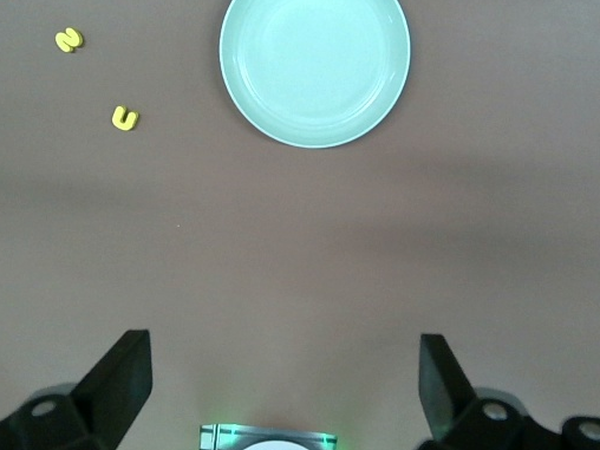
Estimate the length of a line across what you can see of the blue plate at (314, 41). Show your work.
Actual size ≈ 19.7 cm
Opposite edges: (220, 49), (409, 49)
Size in the image = 409 − 220 = 189 px
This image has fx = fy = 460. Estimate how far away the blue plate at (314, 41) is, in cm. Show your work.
Distance = focal length × actual size / size in the image = 460 × 19.7 / 189 = 47.9 cm
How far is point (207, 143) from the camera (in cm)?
52.6
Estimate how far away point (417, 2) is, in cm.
48.5
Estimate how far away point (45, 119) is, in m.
0.513
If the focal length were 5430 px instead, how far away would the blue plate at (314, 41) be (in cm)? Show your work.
Distance = focal length × actual size / size in the image = 5430 × 19.7 / 189 = 566.0 cm
